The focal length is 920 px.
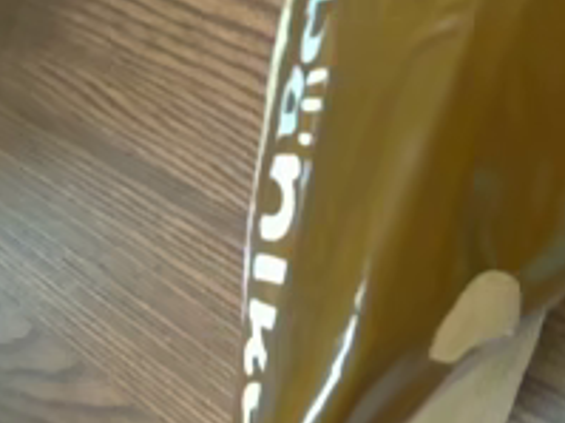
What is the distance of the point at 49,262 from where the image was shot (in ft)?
1.23

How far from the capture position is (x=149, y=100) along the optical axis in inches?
12.99

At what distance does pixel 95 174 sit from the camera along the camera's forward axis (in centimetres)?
35.2

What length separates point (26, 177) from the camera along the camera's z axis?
0.38m

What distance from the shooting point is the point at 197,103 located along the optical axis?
0.32m

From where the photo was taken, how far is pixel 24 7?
1.224 ft
